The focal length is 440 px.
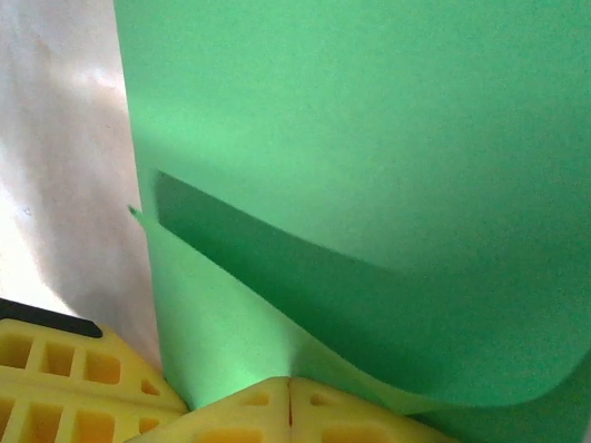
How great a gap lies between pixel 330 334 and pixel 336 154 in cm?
3.4

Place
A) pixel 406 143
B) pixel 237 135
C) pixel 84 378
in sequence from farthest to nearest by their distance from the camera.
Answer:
pixel 84 378 → pixel 237 135 → pixel 406 143

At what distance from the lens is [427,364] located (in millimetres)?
69

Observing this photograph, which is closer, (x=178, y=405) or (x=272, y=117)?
(x=272, y=117)

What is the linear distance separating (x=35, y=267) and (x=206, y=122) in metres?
0.145

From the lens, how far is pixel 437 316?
0.066m

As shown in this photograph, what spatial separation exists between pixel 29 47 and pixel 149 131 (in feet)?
0.223

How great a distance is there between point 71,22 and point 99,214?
54mm

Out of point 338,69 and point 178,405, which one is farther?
point 178,405

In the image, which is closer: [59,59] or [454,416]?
[454,416]

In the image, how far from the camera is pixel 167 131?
10.1 centimetres

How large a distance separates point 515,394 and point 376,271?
2.6 cm

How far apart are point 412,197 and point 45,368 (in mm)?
107

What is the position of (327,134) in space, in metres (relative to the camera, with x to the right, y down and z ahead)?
(0.005, -0.014, 0.072)

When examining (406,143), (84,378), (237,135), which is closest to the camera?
(406,143)

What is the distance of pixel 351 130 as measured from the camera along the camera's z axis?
0.069m

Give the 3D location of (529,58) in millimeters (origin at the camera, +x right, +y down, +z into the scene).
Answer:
(27, -19, 51)

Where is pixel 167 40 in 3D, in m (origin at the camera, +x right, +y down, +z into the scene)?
(-0.027, -0.038, 0.092)

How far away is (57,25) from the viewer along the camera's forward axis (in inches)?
4.82

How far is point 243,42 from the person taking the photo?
0.079 metres

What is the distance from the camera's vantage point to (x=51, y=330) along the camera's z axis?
120 millimetres

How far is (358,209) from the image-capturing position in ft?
0.233

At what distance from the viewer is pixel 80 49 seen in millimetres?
117
